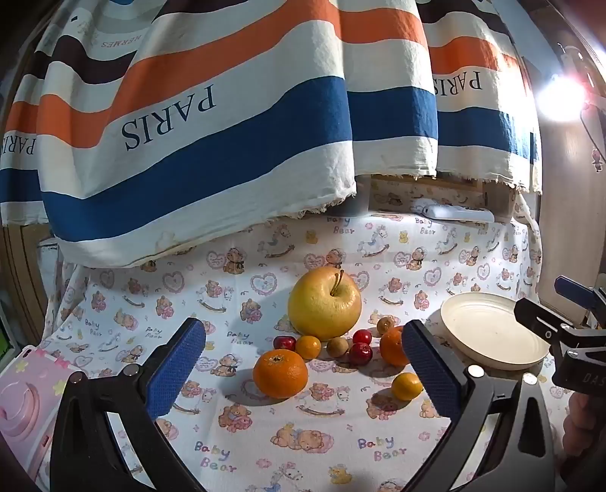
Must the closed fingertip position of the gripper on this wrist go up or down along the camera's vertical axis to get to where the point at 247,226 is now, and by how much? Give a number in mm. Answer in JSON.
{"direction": "up", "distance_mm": 61}

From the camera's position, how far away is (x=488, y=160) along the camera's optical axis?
243mm

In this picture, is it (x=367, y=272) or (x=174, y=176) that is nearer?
(x=174, y=176)

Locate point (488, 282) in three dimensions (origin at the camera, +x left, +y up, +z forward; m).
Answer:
(-0.357, -0.058, 0.336)

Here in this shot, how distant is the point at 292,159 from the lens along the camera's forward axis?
18.5 cm

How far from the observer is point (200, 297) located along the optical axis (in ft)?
0.984

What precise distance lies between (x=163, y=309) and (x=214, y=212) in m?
0.183

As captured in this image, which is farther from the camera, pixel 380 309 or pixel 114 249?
pixel 380 309

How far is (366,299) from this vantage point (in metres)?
0.329

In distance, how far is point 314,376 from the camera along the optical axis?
0.217m

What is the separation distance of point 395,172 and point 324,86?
13.1 cm

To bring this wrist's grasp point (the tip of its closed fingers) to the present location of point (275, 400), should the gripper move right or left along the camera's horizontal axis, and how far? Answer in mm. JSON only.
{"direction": "left", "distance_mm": 24}

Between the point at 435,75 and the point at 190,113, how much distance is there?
0.400 m

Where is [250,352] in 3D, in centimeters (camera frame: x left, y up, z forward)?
(6.0, -11.8, 25.2)

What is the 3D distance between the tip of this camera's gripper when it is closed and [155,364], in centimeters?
8.4

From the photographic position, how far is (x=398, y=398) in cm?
17.4

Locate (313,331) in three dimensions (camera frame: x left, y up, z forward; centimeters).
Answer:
(-1.4, -8.8, 24.9)

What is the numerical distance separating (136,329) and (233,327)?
0.157 m

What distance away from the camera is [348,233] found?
0.300 meters

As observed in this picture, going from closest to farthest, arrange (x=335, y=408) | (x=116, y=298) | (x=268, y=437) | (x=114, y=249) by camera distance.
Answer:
(x=268, y=437), (x=335, y=408), (x=114, y=249), (x=116, y=298)

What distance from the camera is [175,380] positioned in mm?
71

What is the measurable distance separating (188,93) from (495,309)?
21.30 inches

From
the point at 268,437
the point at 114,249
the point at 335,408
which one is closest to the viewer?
the point at 268,437

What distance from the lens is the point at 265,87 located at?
186 mm

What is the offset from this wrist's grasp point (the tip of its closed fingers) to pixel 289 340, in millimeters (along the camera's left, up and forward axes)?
(13, -64, 118)

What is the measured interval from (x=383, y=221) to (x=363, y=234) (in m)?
0.033

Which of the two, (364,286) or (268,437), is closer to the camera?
(268,437)
